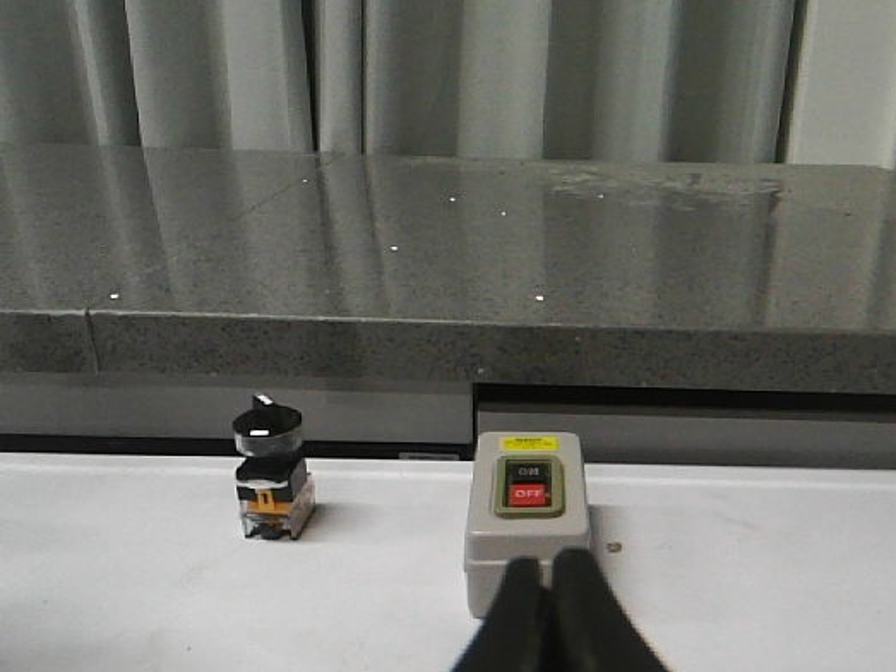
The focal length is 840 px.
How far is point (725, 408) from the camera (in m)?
0.530
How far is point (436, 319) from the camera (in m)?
0.498
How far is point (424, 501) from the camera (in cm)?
49.4
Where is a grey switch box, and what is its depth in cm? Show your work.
Position in the image: (526, 503)
Opposite edges: (466, 524), (588, 524)
Size in the image = 588 - 466 = 122 px
Actual size ≈ 5.6 cm
Distance = focal length * actual size / size in the image = 840 * 5.6 / 122 = 38.6 cm
